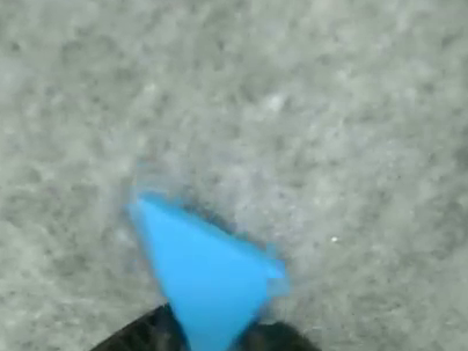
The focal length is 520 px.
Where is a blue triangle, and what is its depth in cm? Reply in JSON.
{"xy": [210, 275], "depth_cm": 10.4}
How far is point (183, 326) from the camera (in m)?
0.110
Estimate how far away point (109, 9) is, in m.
0.090
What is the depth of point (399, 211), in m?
0.110
